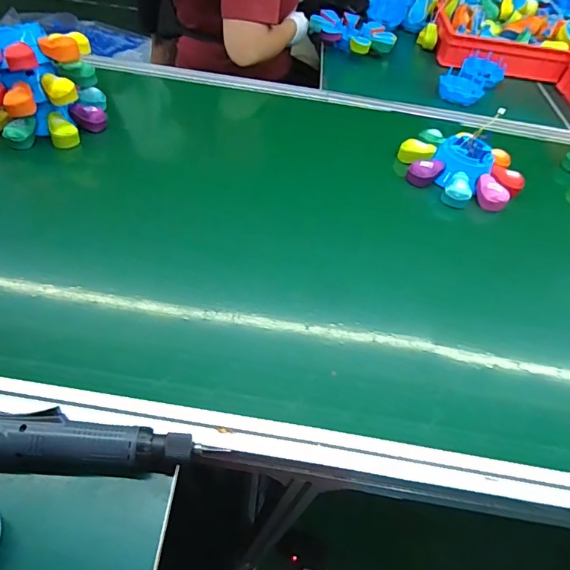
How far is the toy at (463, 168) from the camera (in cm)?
83.9
